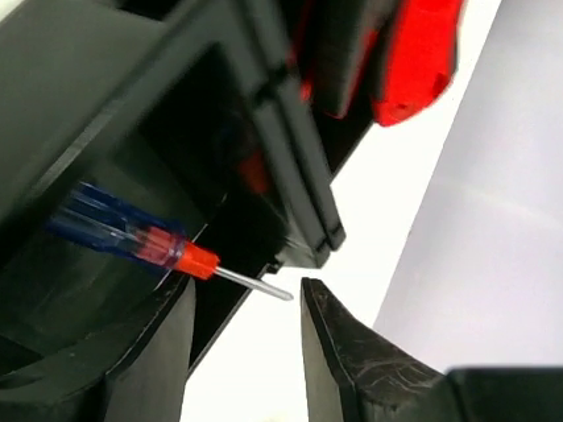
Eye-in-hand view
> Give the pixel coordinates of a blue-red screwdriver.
(x=136, y=240)
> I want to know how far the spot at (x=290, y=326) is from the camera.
42.4cm
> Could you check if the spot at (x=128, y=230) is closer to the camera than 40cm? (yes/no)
Yes
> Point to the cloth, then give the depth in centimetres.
No cloth in this image
